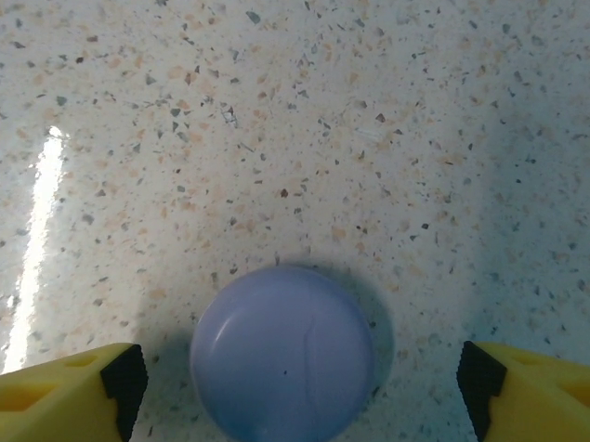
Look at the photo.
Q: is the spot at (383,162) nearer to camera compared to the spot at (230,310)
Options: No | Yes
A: No
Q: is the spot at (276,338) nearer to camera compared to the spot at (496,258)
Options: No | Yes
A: Yes
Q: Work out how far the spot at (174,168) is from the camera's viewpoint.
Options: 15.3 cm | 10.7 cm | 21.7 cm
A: 10.7 cm
